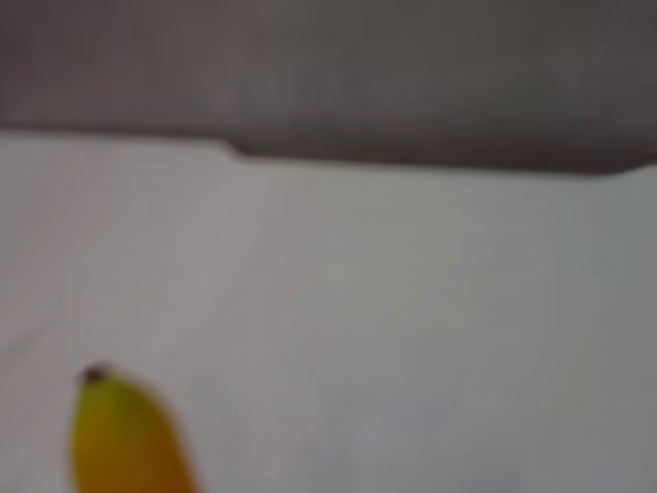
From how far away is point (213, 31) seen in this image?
56.7cm

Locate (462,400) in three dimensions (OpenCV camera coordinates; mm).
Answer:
(72, 86, 353)

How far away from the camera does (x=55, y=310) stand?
49.6 centimetres

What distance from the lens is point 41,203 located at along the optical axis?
0.626 m

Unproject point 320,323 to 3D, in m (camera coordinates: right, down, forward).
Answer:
(-0.010, 0.051, 0.420)

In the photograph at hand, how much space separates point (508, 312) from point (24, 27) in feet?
1.921

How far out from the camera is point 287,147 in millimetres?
639

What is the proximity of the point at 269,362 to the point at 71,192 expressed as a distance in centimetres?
34.3

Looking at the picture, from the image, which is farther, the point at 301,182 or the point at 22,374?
the point at 301,182

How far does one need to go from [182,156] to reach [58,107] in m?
0.227

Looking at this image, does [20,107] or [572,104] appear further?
[20,107]

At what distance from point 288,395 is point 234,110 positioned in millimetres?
350

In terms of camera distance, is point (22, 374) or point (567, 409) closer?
point (567, 409)

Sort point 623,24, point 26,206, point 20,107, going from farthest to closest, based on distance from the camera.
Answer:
point 20,107 > point 26,206 > point 623,24

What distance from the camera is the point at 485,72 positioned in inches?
19.31

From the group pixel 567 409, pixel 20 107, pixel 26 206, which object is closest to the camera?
pixel 567 409

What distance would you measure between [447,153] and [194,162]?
246mm

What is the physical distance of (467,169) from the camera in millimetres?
563

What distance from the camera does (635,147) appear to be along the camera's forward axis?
0.486 m

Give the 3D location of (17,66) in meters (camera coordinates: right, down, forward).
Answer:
(-0.363, -0.208, 0.718)

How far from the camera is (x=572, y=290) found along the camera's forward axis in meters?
0.392

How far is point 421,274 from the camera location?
432mm

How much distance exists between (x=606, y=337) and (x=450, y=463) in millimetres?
119
